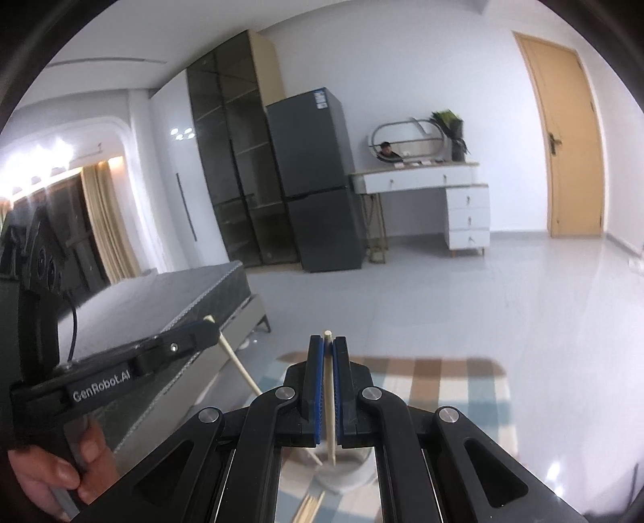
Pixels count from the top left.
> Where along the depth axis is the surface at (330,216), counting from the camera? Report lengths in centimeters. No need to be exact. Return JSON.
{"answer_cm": 177}
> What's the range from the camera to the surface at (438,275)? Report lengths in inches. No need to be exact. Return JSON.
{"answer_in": 62}
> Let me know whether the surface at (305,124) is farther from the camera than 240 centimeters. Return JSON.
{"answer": false}
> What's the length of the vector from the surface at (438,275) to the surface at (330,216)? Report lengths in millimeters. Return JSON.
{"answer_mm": 878}
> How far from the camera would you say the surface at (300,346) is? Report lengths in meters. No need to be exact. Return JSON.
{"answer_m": 1.22}
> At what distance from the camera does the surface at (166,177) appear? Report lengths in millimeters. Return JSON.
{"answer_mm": 2116}
